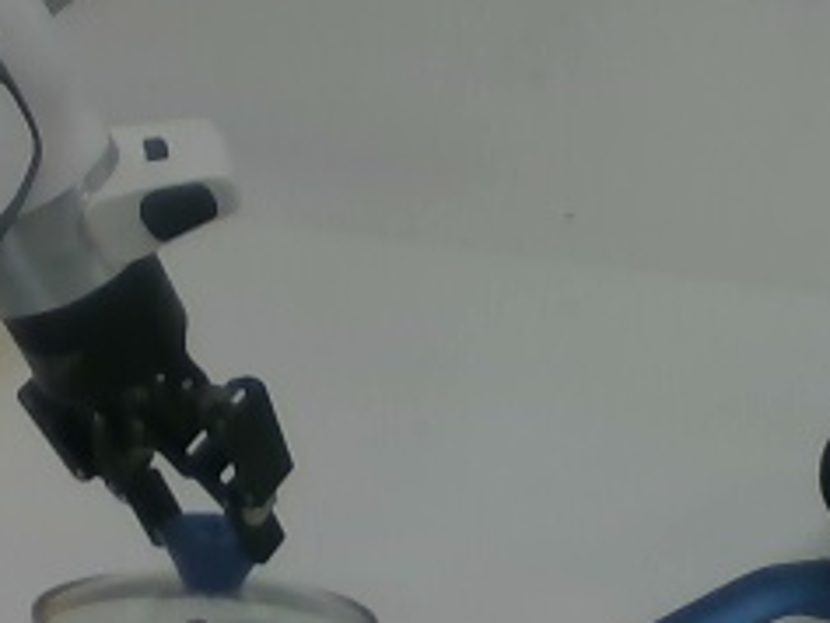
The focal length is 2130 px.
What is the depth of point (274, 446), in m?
0.982
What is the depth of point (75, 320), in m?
0.927
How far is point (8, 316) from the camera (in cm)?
94.7
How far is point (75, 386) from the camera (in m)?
0.948
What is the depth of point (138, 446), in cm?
100.6
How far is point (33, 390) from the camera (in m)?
1.023
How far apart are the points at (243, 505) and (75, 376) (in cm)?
10.9
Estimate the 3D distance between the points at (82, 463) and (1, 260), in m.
0.170
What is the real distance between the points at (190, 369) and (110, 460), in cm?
7.8
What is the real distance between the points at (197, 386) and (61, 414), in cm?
9.9
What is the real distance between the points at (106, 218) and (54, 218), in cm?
2.3
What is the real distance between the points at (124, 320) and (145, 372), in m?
0.029
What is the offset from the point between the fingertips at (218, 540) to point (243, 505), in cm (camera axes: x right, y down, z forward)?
1.8, -2.0, -4.7
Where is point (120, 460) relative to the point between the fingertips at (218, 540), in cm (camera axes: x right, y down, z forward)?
-4.4, -4.1, -2.8
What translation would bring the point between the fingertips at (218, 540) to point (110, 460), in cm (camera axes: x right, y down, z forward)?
-4.8, -4.1, -3.4
